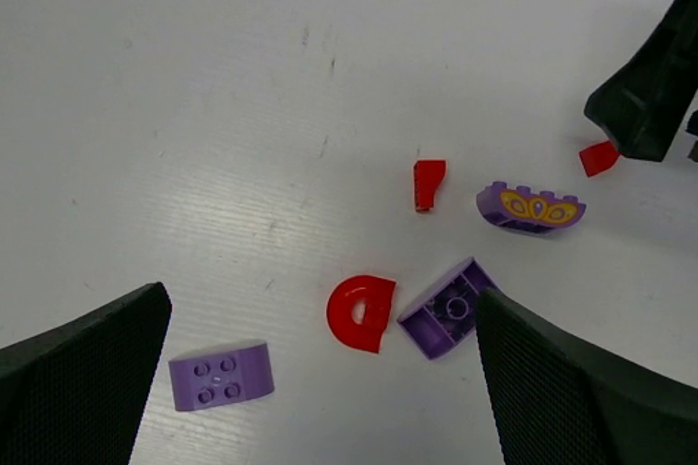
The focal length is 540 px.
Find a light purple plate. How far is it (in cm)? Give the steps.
Position in the image: (222, 374)
Edge pixels: (172, 386), (270, 367)
Apparent size = √((270 - 172)² + (386 - 367)²) = 100 px
True size ≈ 6.1 cm
Depth = focal length · true size / apparent size = 540 · 6.1 / 100 = 32.9 cm
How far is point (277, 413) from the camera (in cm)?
34.4
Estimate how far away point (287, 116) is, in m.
0.369
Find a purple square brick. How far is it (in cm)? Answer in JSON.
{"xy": [448, 310], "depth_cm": 31.7}
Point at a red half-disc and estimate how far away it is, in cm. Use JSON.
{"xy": [360, 315], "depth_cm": 34.6}
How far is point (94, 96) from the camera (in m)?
0.365
